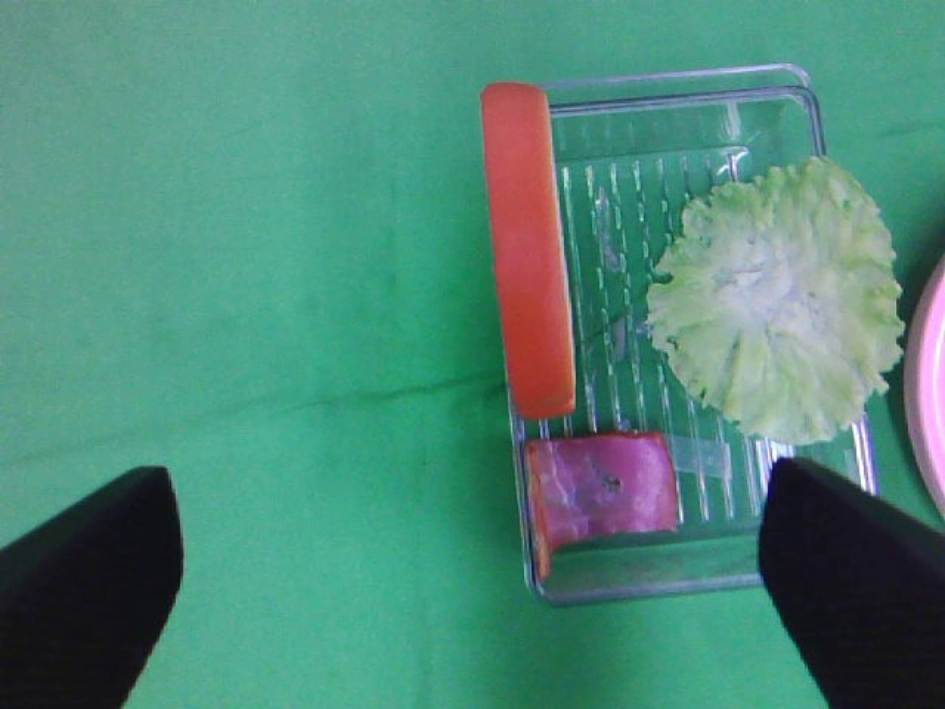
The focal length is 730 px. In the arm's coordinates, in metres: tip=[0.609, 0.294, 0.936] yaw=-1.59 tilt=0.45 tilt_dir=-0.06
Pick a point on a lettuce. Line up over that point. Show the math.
Lettuce: at (775, 324)
Spot straight below the gripper: (450, 432)
Gap right in the picture ~ 0.135 m
Gap up in the picture ~ 0.049 m
Picture right, in the arm's axes = (cos(yaw), sin(yaw)) = (cos(-1.59), sin(-1.59)) = (-0.019, -1.000)
Picture up, in the arm's axes = (-sin(yaw), cos(yaw)) = (1.000, -0.019)
Move = gap right * picture right + gap up * picture up = 0.135 * (-0.019, -1.000) + 0.049 * (1.000, -0.019) = (0.046, -0.136) m
Goal = tip + move = (0.609, 0.294) + (0.046, -0.136) = (0.655, 0.158) m
Distance to move = sqrt(0.046**2 + (-0.136)**2) = 0.144 m
Lined up before the move (within 0.02 m)? 0.144 >= 0.02, so no
